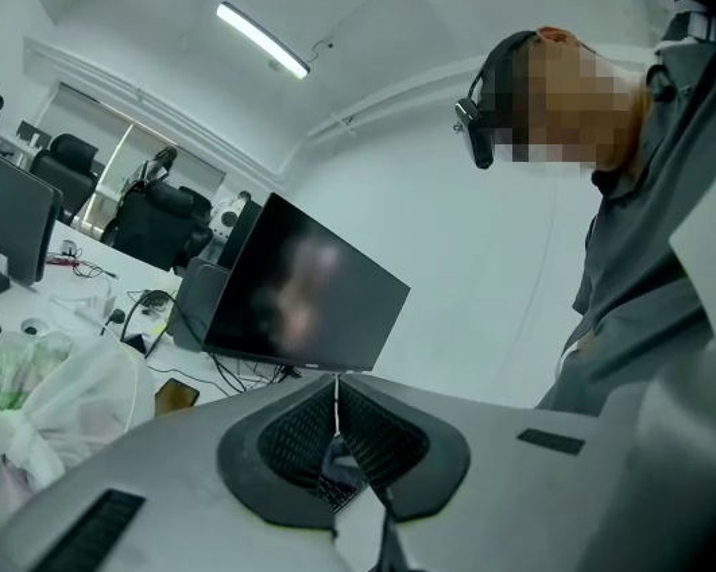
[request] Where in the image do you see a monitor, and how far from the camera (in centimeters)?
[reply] (304, 289), 47 centimetres
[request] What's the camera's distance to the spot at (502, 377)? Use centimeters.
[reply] 77
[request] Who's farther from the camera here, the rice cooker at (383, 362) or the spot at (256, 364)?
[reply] not visible
